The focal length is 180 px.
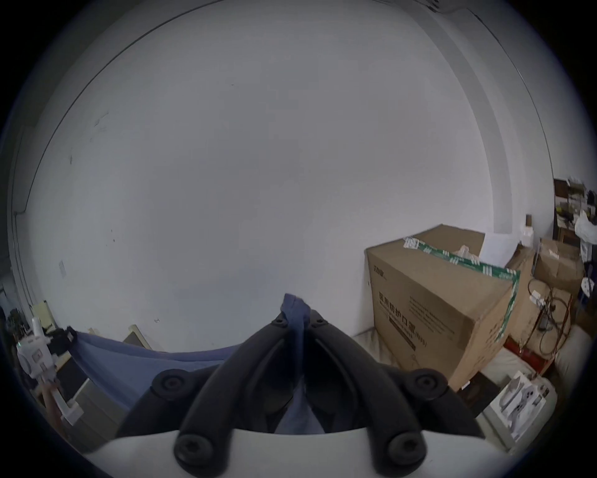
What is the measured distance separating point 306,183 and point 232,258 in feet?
1.517

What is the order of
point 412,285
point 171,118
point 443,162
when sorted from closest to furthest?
point 412,285 < point 171,118 < point 443,162

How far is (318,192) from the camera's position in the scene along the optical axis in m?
0.734

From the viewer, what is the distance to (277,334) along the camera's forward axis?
0.079m

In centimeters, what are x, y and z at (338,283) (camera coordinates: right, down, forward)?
(19.6, 22.0, 83.8)

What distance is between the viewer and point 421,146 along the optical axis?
0.703m

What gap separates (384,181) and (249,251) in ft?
2.315

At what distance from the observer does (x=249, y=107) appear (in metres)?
0.619

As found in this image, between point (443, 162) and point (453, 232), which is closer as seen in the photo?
point (453, 232)

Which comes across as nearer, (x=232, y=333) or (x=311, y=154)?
(x=311, y=154)

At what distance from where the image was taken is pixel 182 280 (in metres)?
0.755

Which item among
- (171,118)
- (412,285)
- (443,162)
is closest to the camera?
(412,285)

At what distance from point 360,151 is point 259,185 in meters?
0.476

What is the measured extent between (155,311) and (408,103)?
186.0cm

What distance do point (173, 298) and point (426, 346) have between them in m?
1.156

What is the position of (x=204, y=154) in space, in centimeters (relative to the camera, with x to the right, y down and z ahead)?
(-41.4, -37.3, 64.8)

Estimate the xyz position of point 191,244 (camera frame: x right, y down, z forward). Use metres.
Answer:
(-0.500, 0.025, 0.727)

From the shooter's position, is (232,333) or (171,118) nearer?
(171,118)

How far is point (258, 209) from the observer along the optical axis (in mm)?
727

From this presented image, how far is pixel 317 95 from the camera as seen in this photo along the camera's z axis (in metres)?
0.623

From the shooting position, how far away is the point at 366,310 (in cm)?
89.1

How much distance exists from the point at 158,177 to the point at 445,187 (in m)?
1.539

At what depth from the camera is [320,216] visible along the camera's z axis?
759 mm
